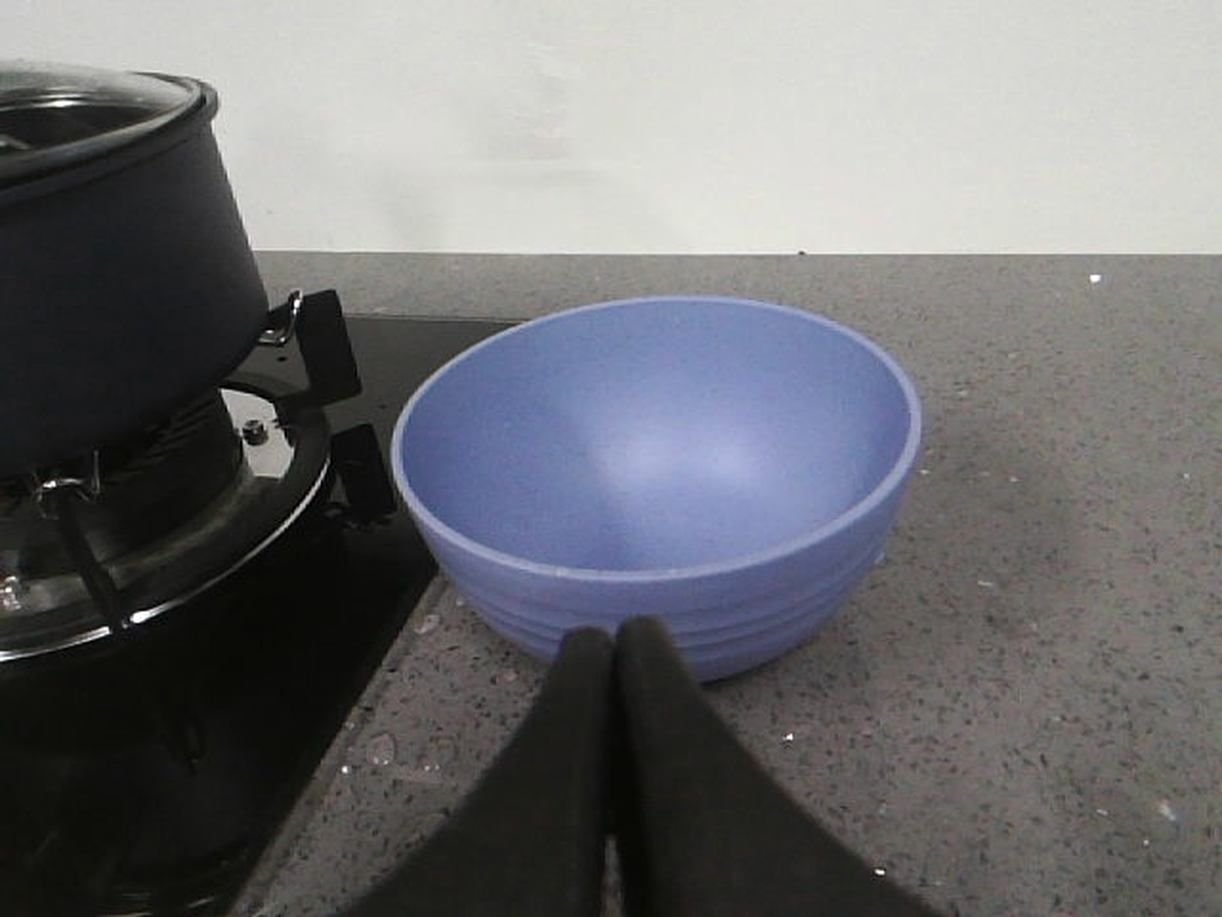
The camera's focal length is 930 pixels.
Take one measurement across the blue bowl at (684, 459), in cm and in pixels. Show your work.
Physical size ≈ 13.4 cm
Edges: (394, 443), (893, 513)
Size in pixels = sqrt((893 - 394)^2 + (513 - 443)^2) = 504 px
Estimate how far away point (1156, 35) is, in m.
0.466
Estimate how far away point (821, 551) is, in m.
0.210
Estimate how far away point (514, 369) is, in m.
0.311
